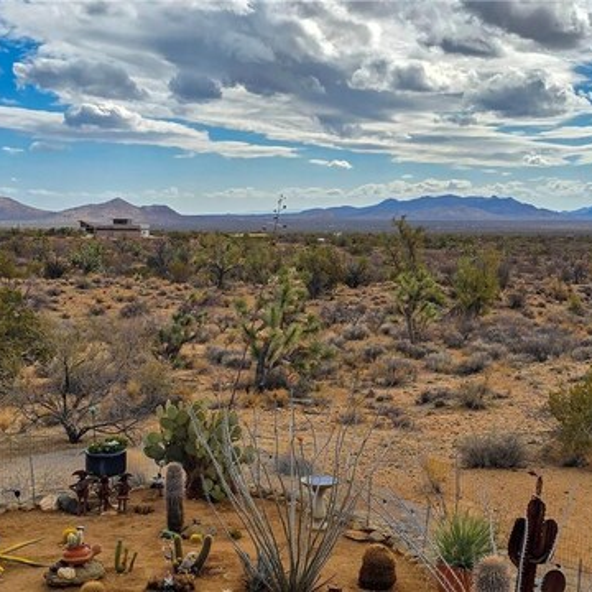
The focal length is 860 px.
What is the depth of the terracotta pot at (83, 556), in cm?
828.9
